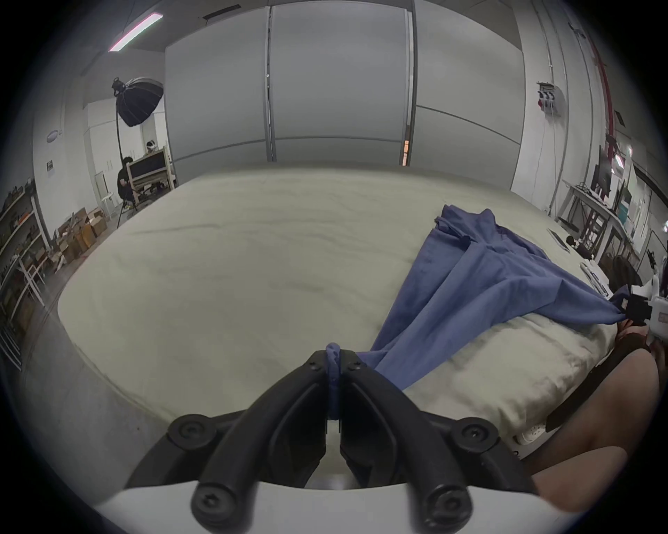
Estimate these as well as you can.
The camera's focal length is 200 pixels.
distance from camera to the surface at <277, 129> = 117.4 centimeters.
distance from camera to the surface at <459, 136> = 112.6 centimeters.
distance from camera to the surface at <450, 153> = 122.8 centimeters.
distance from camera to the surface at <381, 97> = 102.2 centimeters.
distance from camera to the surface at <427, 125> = 111.0 centimeters.
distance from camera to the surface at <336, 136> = 122.1 centimeters.
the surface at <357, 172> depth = 70.5 centimeters.
